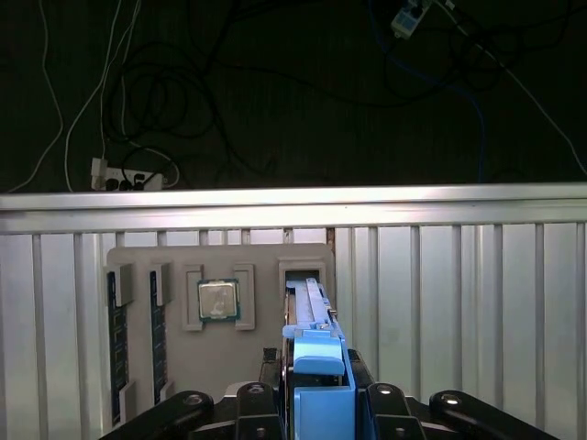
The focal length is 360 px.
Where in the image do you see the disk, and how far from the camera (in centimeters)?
(314,341), 13.5 centimeters

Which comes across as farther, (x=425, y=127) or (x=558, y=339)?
(x=425, y=127)

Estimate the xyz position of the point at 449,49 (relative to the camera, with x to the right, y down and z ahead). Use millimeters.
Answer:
(503, -563, 1156)

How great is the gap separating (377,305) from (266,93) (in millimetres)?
966

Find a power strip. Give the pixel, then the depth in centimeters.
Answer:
(124, 176), 115.3 centimeters

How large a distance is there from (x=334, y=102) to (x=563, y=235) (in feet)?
3.02

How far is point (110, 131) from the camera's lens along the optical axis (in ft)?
3.80

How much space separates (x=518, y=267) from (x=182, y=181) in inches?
39.89

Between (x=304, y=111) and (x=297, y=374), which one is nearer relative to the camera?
(x=297, y=374)

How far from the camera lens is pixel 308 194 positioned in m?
0.34

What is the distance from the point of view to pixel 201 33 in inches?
45.10

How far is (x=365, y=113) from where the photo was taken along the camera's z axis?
1161mm

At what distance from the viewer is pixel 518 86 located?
1.17 metres

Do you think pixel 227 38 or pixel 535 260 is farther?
pixel 227 38

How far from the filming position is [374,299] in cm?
34.1

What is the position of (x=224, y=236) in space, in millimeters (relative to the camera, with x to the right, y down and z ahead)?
(-64, 10, 338)

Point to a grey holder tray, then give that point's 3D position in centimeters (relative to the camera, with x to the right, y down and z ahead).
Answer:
(266, 261), at (-2.5, 3.4, 33.1)

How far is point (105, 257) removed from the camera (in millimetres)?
338

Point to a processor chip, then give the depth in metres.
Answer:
[218, 300], 0.320 metres

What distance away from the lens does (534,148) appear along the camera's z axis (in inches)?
46.42

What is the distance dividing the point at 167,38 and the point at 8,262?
103.6 centimetres
